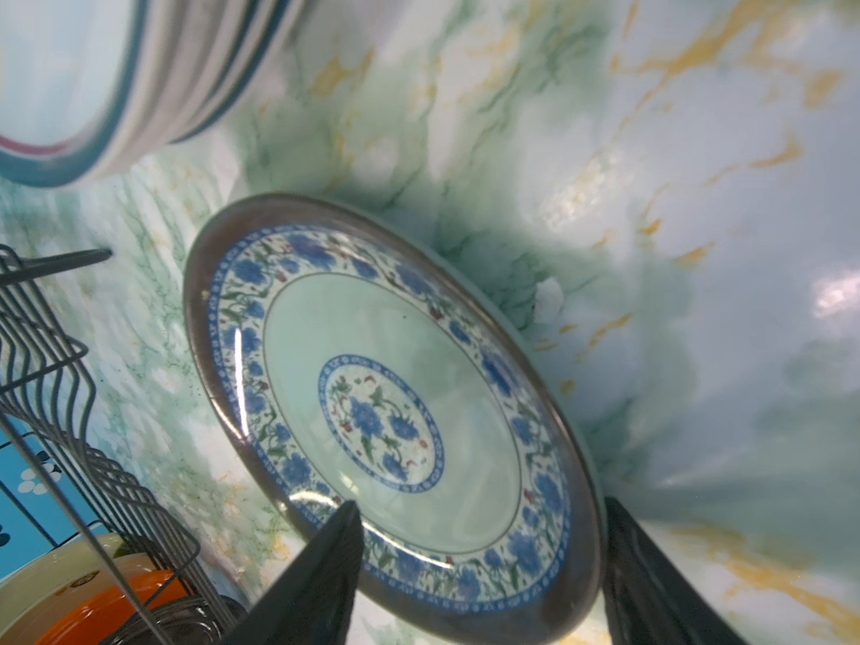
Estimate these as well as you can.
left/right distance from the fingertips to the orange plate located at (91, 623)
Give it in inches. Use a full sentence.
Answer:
The left/right gap between the gripper fingers and the orange plate located at (91, 623) measures 12.5in to the left.
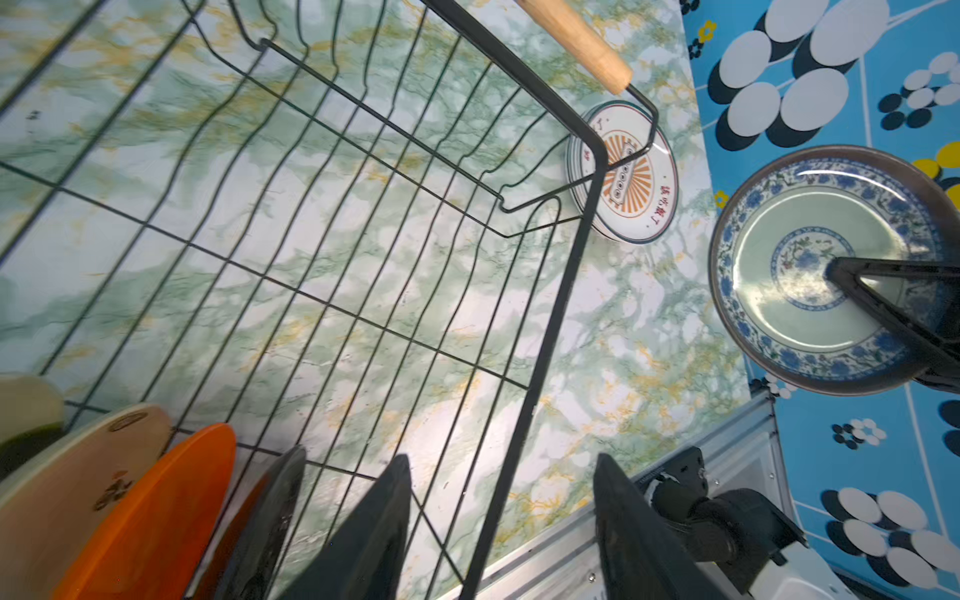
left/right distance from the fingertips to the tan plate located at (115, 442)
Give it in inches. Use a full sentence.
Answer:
The left/right gap between the gripper fingers and the tan plate located at (115, 442) measures 9.5in to the left.
